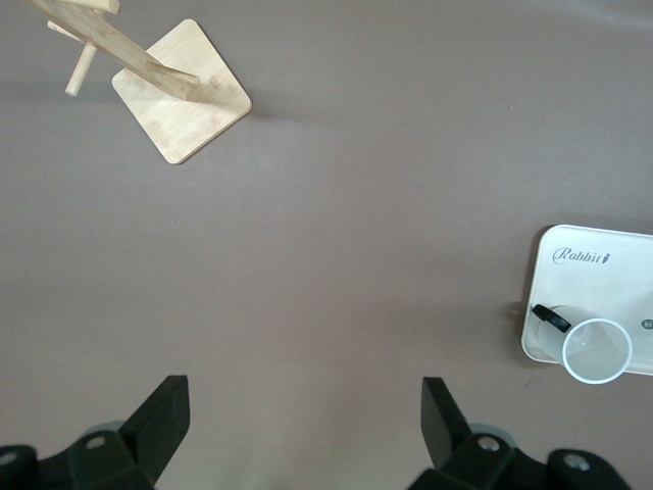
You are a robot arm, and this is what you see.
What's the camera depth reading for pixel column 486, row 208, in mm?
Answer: 613 mm
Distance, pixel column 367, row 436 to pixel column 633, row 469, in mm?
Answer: 441 mm
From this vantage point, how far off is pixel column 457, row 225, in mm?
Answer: 616 mm
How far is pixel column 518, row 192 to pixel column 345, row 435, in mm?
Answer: 482 mm
